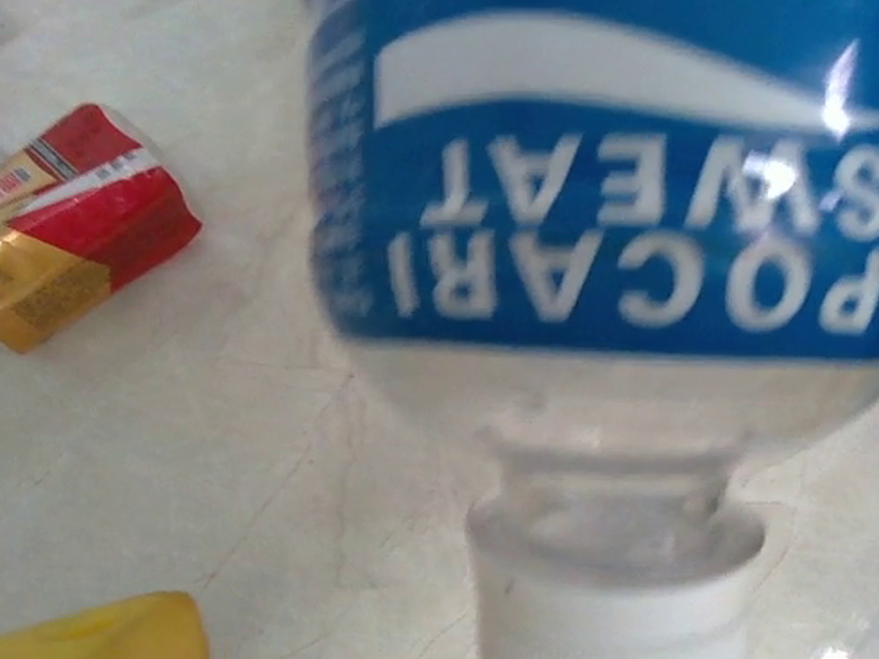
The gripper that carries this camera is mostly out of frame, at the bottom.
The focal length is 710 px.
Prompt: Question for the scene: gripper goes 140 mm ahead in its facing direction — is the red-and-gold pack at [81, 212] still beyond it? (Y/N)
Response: Y.

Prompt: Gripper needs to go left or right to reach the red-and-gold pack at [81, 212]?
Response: left

